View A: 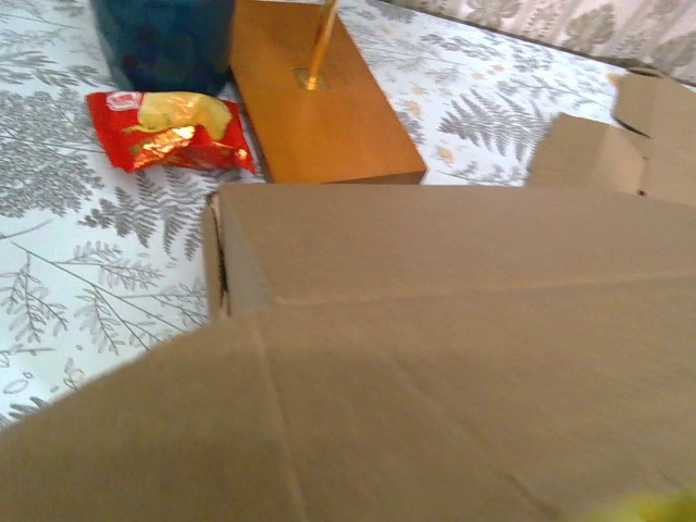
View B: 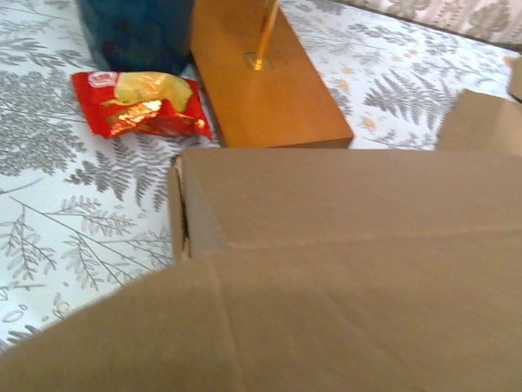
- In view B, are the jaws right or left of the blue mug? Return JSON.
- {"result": "right"}
